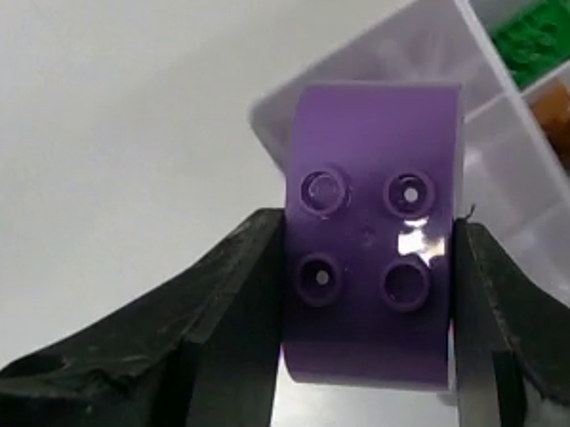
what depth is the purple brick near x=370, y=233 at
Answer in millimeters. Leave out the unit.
138
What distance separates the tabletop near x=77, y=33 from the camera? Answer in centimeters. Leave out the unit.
44.0
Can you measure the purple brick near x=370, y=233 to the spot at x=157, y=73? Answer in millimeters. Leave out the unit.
317
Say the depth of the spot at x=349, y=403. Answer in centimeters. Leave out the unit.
39.4
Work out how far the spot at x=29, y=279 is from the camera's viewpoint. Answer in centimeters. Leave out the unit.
42.3
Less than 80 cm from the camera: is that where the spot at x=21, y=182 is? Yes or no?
yes
